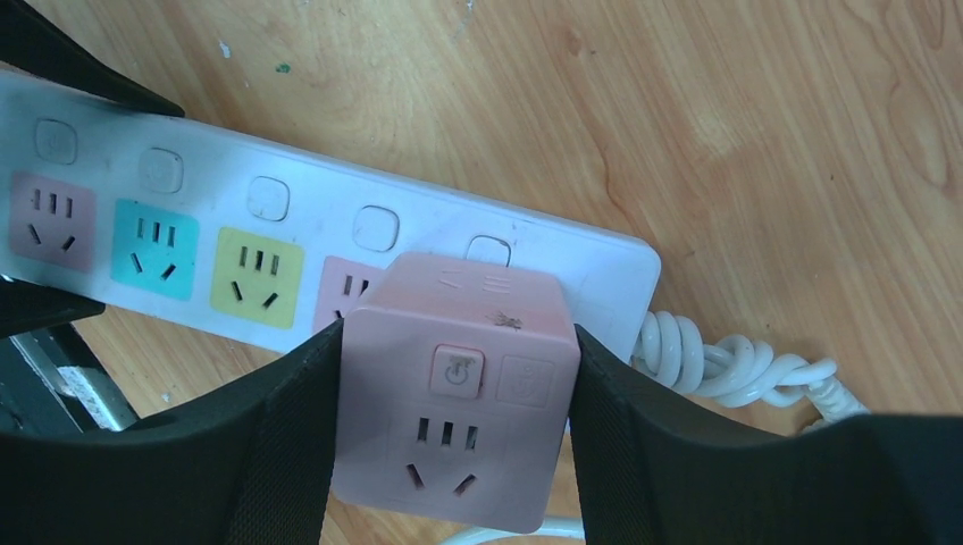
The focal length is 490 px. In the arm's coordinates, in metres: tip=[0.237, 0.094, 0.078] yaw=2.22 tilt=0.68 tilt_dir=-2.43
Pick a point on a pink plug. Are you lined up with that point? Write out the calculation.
Pink plug: pixel (459, 346)
Going straight down, the gripper lands at: (457, 333)
Gap right in the picture ≈ 0.003 m
Gap up in the picture ≈ 0.006 m (as if seen from straight overhead; perspective puts the point's pixel below the landing spot)
Picture right, in the arm's axes = (cos(yaw), sin(yaw)) = (cos(2.22), sin(2.22)) = (-0.605, 0.797)
Picture up, in the arm's axes = (-sin(yaw), cos(yaw)) = (-0.797, -0.605)
Move = gap right × picture right + gap up × picture up = 0.003 × (-0.605, 0.797) + 0.006 × (-0.797, -0.605) = (-0.007, -0.001) m
Target = tip + move = (0.237, 0.094) + (-0.007, -0.001) = (0.230, 0.093) m
Distance to move = √((-0.007)² + (-0.001)²) = 0.007 m
Lined up (within 0.02 m)? 0.007 < 0.02, so yes
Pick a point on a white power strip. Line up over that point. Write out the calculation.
White power strip: pixel (122, 181)
Going straight down, the gripper lands at: (457, 333)
Gap right in the picture ≈ -0.128 m
Gap up in the picture ≈ 0.046 m
Picture right, in the arm's axes = (cos(yaw), sin(yaw)) = (cos(2.22), sin(2.22)) = (-0.605, 0.797)
Picture up, in the arm's axes = (-sin(yaw), cos(yaw)) = (-0.797, -0.605)
Move = gap right × picture right + gap up × picture up = -0.128 × (-0.605, 0.797) + 0.046 × (-0.797, -0.605) = (0.041, -0.130) m
Target = tip + move = (0.237, 0.094) + (0.041, -0.130) = (0.278, -0.036) m
Distance to move = √(0.041² + (-0.130)²) = 0.136 m
Lined up to begin with (within 0.02 m)? 0.136 ≥ 0.02, so no
